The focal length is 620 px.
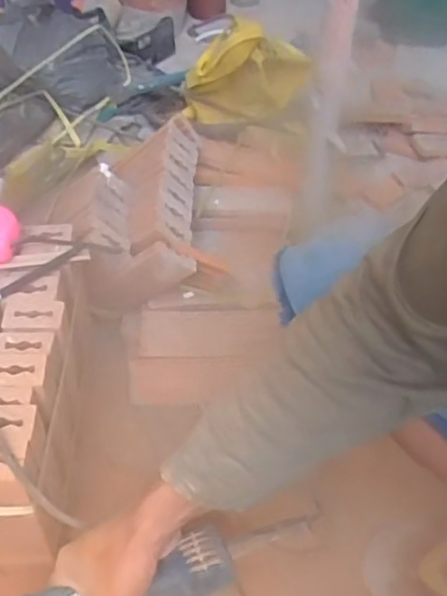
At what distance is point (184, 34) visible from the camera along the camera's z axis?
1696 millimetres

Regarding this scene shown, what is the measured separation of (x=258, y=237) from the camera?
95.5cm

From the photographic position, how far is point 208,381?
2.693ft

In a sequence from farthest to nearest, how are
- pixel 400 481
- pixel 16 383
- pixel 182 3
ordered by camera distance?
pixel 182 3 > pixel 400 481 > pixel 16 383

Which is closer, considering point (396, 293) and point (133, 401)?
point (396, 293)

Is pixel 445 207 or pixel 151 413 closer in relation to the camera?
pixel 445 207

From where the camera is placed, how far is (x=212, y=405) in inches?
32.15

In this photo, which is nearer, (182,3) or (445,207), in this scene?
(445,207)

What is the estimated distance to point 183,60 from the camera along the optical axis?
1.636 metres

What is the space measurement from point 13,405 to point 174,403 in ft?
0.895

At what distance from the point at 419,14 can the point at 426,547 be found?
51.88 inches

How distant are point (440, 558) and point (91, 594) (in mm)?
376

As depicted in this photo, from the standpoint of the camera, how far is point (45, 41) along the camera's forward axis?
1228mm

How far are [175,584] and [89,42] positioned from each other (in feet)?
3.395

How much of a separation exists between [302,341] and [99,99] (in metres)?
0.927

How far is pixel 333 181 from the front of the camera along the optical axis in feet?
3.665

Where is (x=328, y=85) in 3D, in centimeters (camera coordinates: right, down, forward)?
(13.7, -27.9, 80.6)

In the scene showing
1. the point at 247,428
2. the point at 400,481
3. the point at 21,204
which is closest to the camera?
the point at 247,428

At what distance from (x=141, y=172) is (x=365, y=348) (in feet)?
1.889

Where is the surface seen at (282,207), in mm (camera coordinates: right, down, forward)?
(93, -146, 993)

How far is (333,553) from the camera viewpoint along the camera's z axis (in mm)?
693

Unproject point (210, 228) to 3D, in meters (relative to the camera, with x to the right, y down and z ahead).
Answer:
(-0.020, -0.110, 0.966)

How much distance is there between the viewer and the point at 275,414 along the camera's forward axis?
1.547 feet
